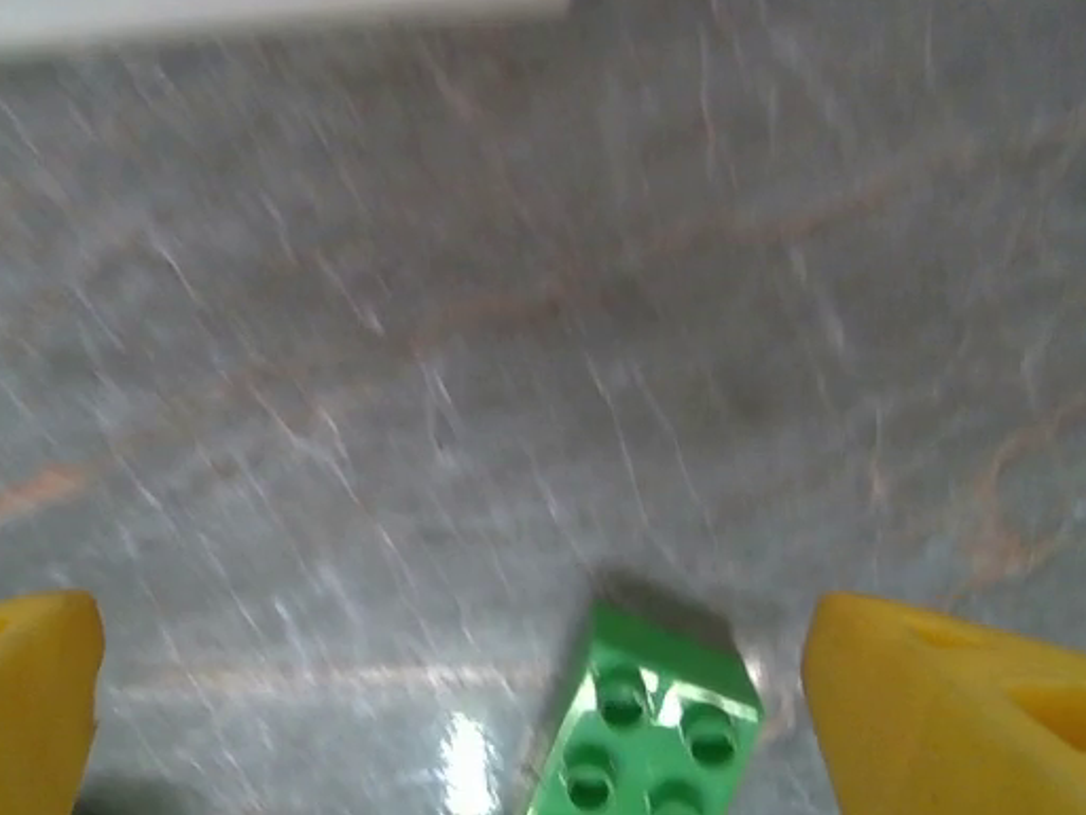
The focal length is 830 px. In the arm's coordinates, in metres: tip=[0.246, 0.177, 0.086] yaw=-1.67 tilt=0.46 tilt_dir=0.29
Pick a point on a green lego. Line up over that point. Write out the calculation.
Green lego: pixel (644, 741)
Going straight down, the gripper lands at: (522, 486)
Offset right in the picture ≈ 0.023 m
Offset up in the picture ≈ -0.041 m
Picture right, in the arm's axes = (cos(yaw), sin(yaw)) = (cos(-1.67), sin(-1.67)) = (-0.099, -0.995)
Picture up, in the arm's axes = (-sin(yaw), cos(yaw)) = (0.995, -0.099)
Move = offset right × picture right + offset up × picture up = 0.023 × (-0.099, -0.995) + (-0.041) × (0.995, -0.099) = (-0.043, -0.019) m
Target = tip + move = (0.246, 0.177) + (-0.043, -0.019) = (0.203, 0.158) m
Distance to move = √((-0.043)² + (-0.019)²) = 0.047 m
Lined up before moving (within 0.02 m)? 0.047 ≥ 0.02, so no
